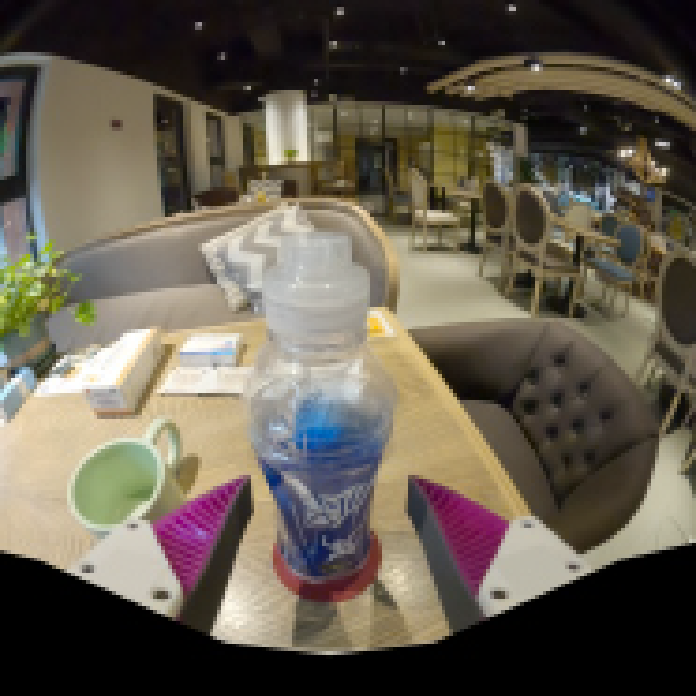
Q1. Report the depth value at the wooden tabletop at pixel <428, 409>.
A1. It's about 400 millimetres away.

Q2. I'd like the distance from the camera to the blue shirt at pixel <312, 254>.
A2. I don't see a blue shirt.

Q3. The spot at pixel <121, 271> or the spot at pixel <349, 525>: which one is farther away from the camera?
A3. The spot at pixel <121, 271>, I'd say.

